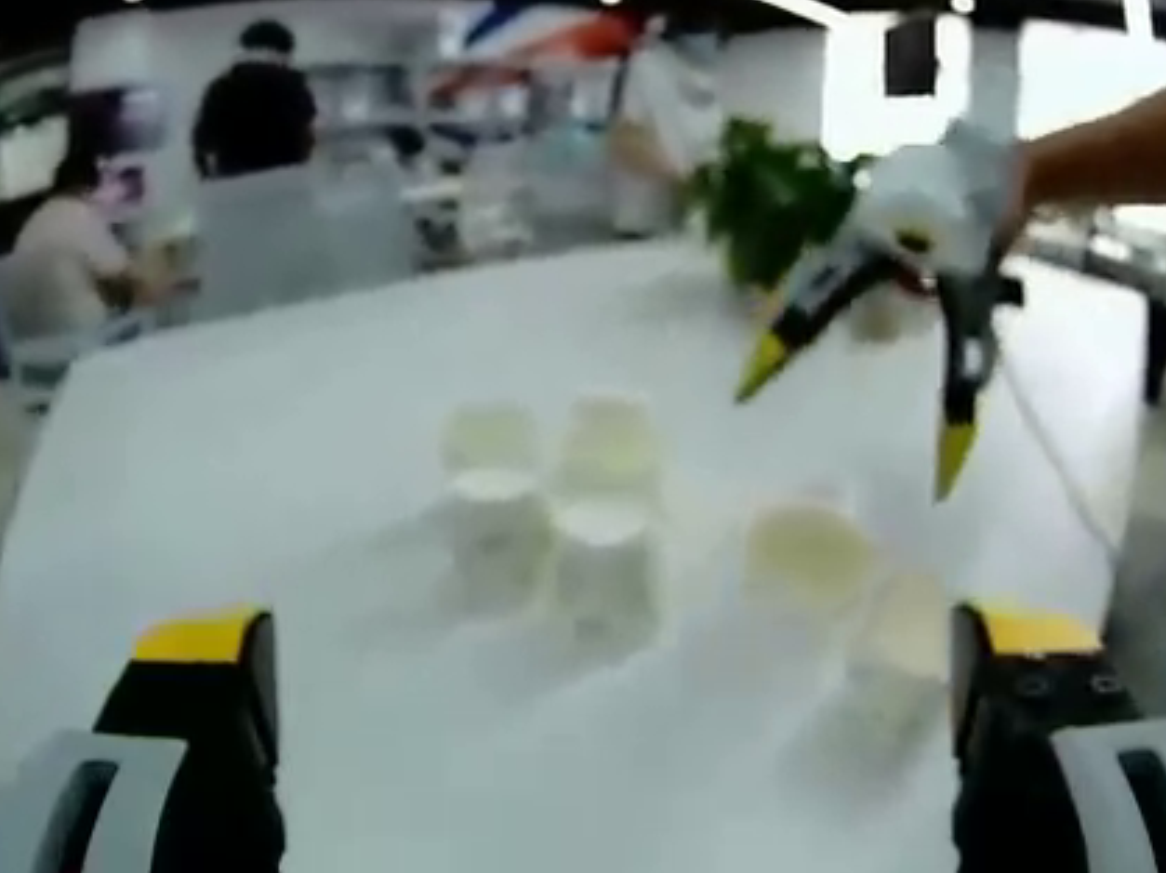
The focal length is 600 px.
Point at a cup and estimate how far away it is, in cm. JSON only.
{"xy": [603, 567], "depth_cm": 29.4}
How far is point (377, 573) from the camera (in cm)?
37.6
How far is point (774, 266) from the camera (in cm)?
84.2
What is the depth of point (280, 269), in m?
1.023
